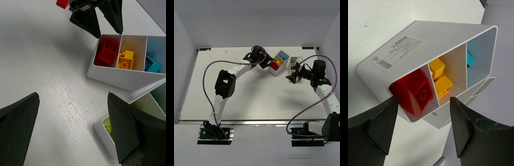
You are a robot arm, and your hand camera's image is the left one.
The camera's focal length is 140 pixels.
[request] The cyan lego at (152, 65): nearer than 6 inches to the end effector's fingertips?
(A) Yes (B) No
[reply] B
